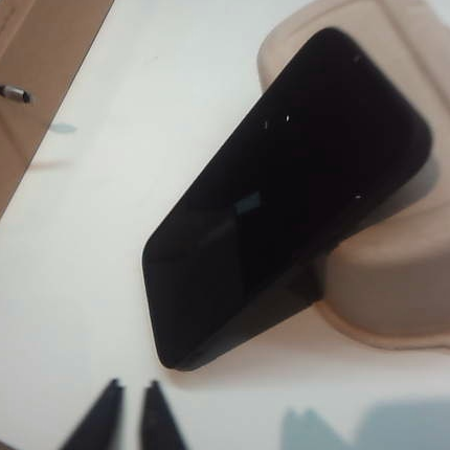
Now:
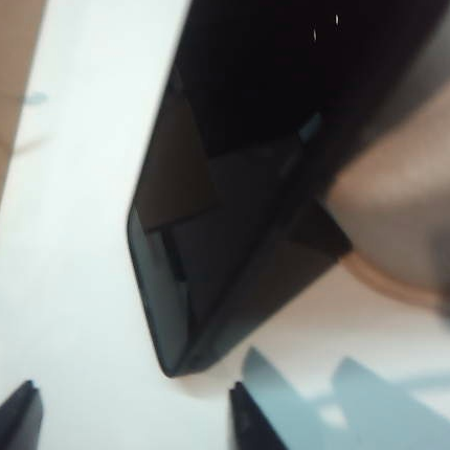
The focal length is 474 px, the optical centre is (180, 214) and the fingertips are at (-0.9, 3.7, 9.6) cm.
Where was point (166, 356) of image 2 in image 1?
[167, 351]
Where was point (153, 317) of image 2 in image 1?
[156, 322]
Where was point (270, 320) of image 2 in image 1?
[251, 339]
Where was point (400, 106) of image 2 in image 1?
[382, 212]
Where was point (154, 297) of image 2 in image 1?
[159, 307]
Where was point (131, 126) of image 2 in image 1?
[155, 172]
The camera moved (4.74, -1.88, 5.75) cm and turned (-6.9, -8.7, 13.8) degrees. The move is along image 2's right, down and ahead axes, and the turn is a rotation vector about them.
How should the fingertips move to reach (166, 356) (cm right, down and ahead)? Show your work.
In image 1: (167, 351)
Lens distortion: small
Without the rotation = (167, 351) rotated by (6.9, 8.7, -13.8) degrees = (264, 283)
Parallax in x = 264 - 166 = 98 px
Pixels from centre = 264 - 180 = 84 px
Depth = (focal length * move right - pixels from centre * move ahead) / parallax = (474 * 4.74 - 84 * 5.75) / 98 = (2246.76 - 483) / 98 = 1763.76 / 98 = 18.0 cm
Right of the camera = (x - centre x) * depth / focal length = (166 - 180) * 18.0 / 474 = -0.5 cm
Down from the camera = (y - centre y) * depth / focal length = (356 - 214) * 18.0 / 474 = 5.4 cm
From the fingertips = (right, down, depth) - fingertips = (-0.5, 5.4, 18.0) - (-0.9, 3.7, 9.6) = (0.4, 1.7, 8.4) cm
If I closed now, would that point be between the fingertips? no
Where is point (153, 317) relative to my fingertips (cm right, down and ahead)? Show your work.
In image 1: (156, 322)
Lens distortion: small
Without the rotation = (156, 322) rotated by (6.9, 8.7, -13.8) degrees = (247, 258)
Parallax in x = 247 - 153 = 94 px
Pixels from centre = 247 - 180 = 67 px
Depth = (focal length * move right - pixels from centre * move ahead) / parallax = (474 * 4.74 - 67 * 5.75) / 94 = (2246.76 - 385.25) / 94 = 1861.51 / 94 = 19.8 cm
Right of the camera = (x - centre x) * depth / focal length = (153 - 180) * 19.8 / 474 = -1.1 cm
Down from the camera = (y - centre y) * depth / focal length = (317 - 214) * 19.8 / 474 = 4.3 cm
From the fingertips = (right, down, depth) - fingertips = (-1.1, 4.3, 19.8) - (-0.9, 3.7, 9.6) = (-0.2, 0.6, 10.2) cm
If I closed now, would that point be between the fingertips? no
